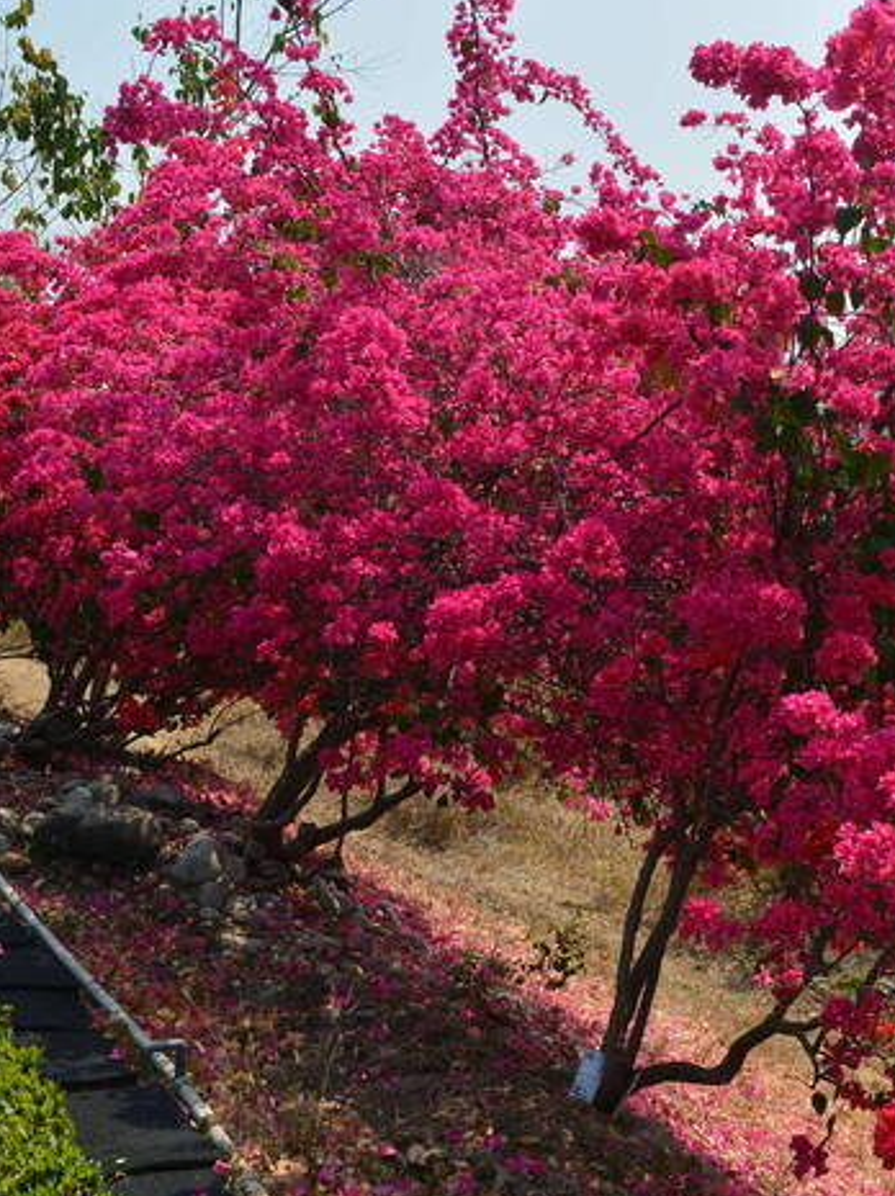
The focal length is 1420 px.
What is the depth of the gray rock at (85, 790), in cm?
843.8
